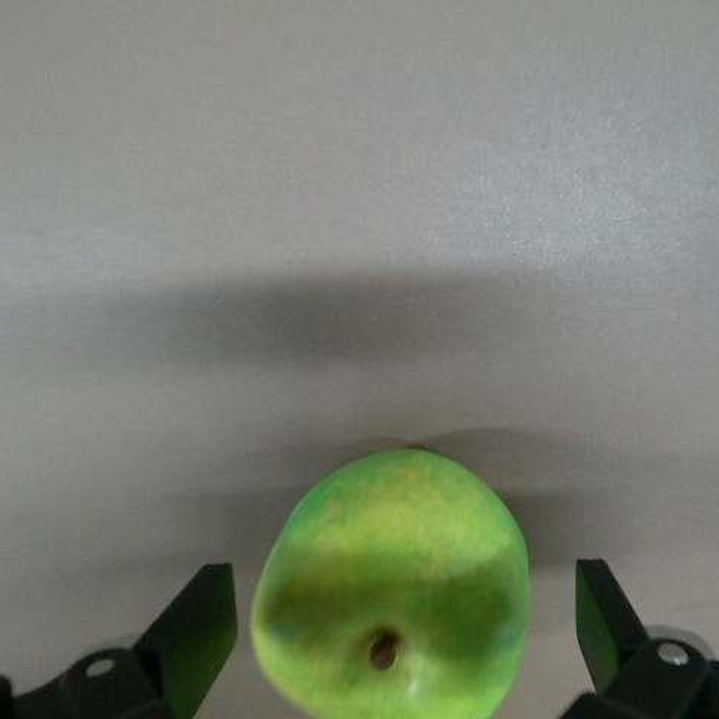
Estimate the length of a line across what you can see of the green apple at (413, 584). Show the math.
True size ≈ 7.4 cm
Opposite edges: (259, 584), (529, 584)
Size in pixels = 529 − 259 = 270 px
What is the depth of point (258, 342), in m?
0.194
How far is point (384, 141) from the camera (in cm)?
18.2
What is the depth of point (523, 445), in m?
0.198
